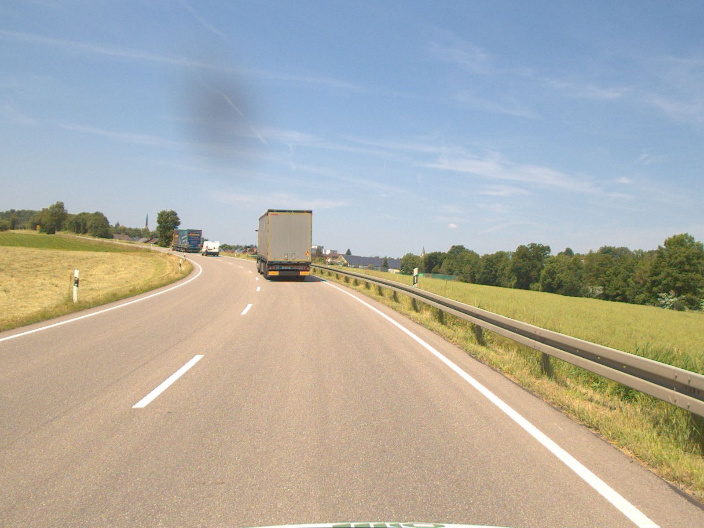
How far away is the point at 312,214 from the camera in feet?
133

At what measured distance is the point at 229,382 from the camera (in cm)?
878

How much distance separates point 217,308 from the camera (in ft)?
68.9

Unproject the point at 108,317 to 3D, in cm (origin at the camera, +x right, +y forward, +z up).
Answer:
(-607, 1769, -128)

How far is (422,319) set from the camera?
17.9 meters

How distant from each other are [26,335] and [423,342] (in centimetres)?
749

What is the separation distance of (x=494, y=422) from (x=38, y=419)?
4.33 meters

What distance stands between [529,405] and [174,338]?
7.97 m

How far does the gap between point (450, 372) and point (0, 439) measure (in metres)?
5.71

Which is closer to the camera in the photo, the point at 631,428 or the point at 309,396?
the point at 631,428

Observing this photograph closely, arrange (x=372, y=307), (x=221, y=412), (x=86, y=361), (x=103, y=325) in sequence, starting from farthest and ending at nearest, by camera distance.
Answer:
(x=372, y=307)
(x=103, y=325)
(x=86, y=361)
(x=221, y=412)

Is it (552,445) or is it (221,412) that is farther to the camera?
(221,412)

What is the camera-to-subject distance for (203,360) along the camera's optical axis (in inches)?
416

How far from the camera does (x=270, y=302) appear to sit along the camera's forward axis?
77.2 ft

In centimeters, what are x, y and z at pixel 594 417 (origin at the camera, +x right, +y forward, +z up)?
(234, 686, -141)

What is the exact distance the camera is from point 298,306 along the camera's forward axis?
22372 mm

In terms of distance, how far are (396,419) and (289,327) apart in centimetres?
905

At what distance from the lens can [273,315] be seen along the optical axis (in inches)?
743

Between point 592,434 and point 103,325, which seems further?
point 103,325

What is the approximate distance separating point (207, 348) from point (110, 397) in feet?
13.9

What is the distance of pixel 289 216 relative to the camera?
4012 cm

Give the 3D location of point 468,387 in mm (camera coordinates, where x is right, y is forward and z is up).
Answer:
(1410, 8603, -1421)

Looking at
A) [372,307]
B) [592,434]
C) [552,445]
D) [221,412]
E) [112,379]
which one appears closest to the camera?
[552,445]
